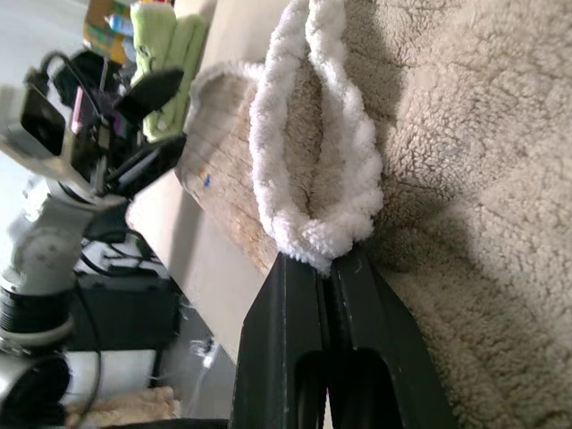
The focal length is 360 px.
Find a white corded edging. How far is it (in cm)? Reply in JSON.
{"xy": [318, 240], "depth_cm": 7.0}
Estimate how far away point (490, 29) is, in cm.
7.0
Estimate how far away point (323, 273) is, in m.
0.070
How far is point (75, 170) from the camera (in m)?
0.255
